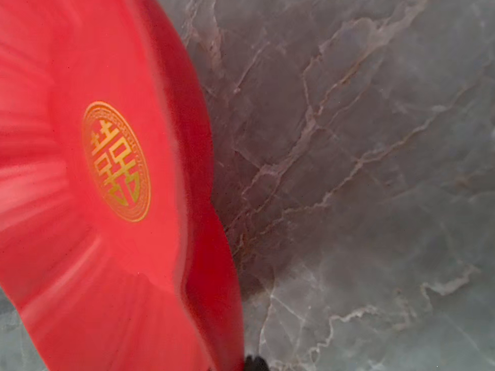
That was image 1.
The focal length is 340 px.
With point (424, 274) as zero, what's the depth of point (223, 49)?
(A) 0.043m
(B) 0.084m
A
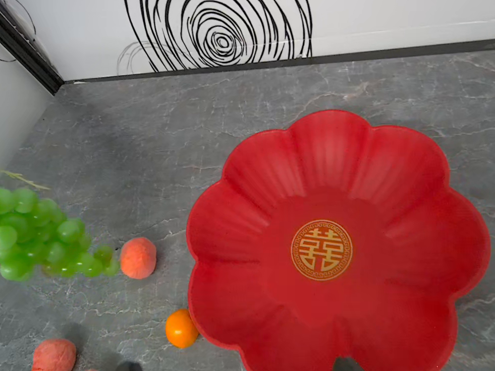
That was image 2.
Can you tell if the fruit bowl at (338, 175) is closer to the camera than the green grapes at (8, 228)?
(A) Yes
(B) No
B
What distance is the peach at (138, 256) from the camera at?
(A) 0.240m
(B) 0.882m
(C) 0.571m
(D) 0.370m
D
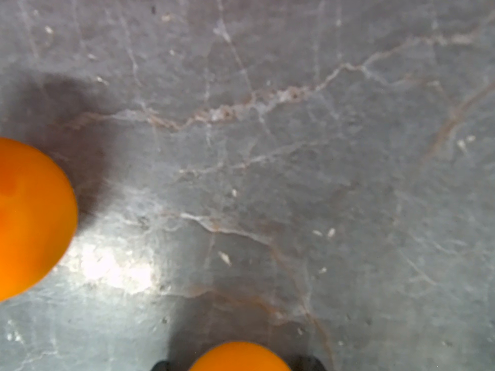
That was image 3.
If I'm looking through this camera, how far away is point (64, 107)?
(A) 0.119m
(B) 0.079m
B
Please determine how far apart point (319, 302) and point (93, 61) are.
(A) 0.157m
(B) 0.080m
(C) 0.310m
B
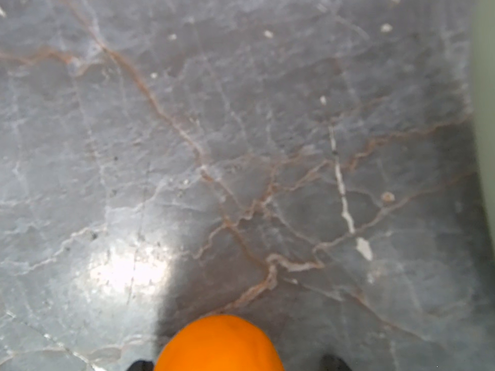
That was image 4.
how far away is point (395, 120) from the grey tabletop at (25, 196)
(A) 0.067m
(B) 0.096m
B
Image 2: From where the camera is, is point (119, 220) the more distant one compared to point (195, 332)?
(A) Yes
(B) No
A
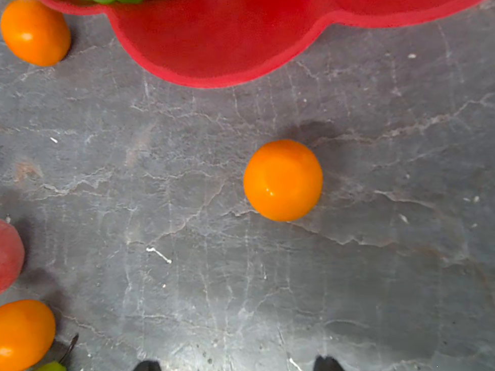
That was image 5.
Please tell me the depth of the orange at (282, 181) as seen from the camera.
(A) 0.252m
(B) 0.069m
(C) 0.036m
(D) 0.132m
D
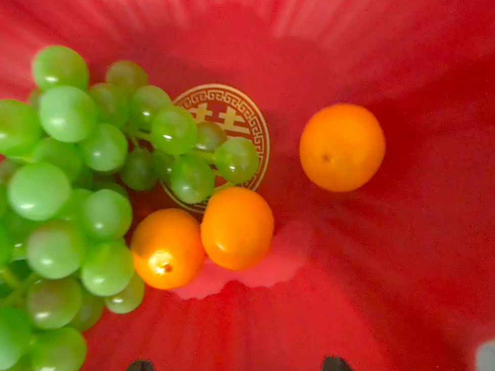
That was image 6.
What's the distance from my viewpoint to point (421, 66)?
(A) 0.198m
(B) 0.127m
B
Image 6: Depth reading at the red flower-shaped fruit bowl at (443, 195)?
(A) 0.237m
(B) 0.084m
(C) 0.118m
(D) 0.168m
C
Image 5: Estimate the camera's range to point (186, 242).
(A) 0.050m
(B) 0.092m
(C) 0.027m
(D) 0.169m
D
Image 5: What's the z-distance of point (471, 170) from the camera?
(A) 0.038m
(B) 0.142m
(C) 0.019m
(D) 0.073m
B
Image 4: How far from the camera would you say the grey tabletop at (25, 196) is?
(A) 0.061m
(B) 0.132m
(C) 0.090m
C
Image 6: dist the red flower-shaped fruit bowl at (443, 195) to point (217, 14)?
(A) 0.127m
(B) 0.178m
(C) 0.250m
A
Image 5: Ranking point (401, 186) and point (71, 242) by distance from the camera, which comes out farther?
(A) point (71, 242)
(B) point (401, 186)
A
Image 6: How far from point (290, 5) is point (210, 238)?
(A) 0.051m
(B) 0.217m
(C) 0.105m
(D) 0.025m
C
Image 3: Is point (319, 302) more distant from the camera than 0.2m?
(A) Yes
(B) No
B
